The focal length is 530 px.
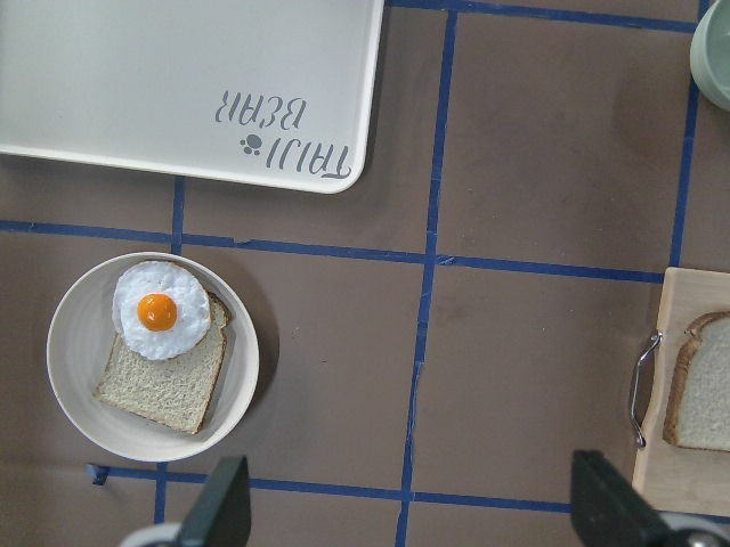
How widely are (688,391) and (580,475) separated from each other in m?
0.434

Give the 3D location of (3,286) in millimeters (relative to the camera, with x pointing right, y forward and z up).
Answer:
(-353, 513, -13)

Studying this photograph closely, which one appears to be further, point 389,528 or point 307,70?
point 389,528

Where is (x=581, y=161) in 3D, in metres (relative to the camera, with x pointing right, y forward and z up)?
(0.202, 0.502, 0.107)

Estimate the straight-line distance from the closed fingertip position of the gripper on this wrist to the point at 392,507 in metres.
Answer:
0.409

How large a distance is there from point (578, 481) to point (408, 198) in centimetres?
38.6

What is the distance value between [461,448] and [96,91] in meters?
0.489

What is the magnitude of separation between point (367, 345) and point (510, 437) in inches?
6.60

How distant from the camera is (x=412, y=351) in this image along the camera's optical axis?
1.696 ft

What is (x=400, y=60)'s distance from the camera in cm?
49.5

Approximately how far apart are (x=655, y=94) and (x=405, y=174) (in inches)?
9.70

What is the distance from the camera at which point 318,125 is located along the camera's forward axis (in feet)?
1.637

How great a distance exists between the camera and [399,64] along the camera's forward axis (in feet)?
1.624

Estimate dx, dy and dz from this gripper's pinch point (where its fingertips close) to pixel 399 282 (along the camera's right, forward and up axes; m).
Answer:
(0.019, 0.352, 0.049)

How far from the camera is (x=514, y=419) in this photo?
52.2cm

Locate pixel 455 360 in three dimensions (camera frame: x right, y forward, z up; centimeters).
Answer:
(8.6, 51.8, -8.5)

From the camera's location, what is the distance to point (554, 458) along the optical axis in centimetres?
52.5

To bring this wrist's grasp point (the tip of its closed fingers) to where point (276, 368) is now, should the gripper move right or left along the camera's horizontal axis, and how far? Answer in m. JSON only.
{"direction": "left", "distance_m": 0.100}

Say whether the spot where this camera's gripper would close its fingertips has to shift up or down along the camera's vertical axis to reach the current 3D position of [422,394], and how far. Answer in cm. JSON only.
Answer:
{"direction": "down", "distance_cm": 6.1}

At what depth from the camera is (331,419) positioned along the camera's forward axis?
522mm

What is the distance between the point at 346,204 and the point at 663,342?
1.080 ft

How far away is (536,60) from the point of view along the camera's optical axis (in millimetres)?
495

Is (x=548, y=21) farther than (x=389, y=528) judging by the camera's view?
No

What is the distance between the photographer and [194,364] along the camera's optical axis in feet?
1.637

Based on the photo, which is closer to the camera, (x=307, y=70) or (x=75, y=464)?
(x=307, y=70)
